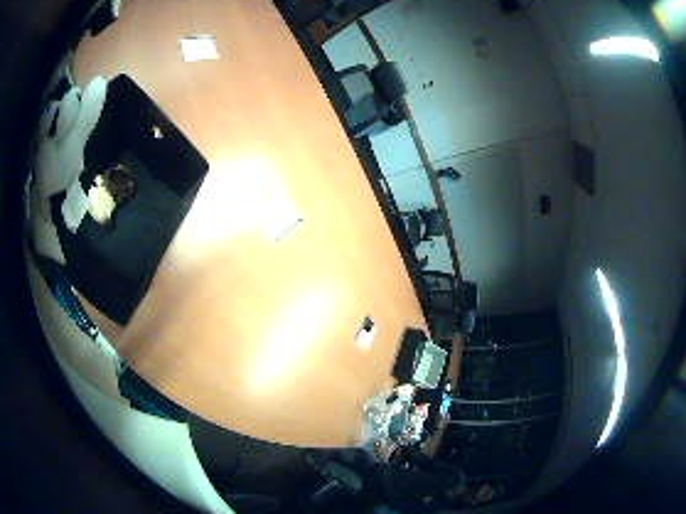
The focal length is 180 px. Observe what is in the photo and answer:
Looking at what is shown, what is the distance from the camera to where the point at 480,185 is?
2.053 m

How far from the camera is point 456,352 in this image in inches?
110.17

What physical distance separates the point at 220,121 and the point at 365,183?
0.915 metres

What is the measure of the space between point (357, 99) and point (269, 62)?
721 mm

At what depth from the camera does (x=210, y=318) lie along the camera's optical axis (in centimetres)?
47.3

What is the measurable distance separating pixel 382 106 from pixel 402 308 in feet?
5.019

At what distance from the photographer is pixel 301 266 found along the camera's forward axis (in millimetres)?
739

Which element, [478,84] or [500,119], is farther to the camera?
[500,119]

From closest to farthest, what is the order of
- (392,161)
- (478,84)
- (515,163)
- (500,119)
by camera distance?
1. (478,84)
2. (500,119)
3. (515,163)
4. (392,161)

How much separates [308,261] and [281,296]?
0.182 metres

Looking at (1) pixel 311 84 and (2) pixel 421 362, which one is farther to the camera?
(2) pixel 421 362

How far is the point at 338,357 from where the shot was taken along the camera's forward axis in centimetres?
85.9

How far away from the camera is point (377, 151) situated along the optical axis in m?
2.539

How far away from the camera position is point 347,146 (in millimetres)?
1018

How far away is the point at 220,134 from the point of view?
459 millimetres

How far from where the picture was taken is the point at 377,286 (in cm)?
116.4

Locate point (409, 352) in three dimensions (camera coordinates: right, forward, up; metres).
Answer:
(0.470, 1.269, -0.732)

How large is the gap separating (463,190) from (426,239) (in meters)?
0.979

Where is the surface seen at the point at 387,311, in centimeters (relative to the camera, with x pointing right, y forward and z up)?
(29.2, 123.1, -37.4)

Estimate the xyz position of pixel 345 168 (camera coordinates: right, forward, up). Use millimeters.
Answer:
(10, 989, 514)

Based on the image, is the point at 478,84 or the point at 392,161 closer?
the point at 478,84

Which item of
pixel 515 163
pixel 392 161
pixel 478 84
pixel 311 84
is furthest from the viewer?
pixel 392 161

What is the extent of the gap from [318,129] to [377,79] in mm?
595
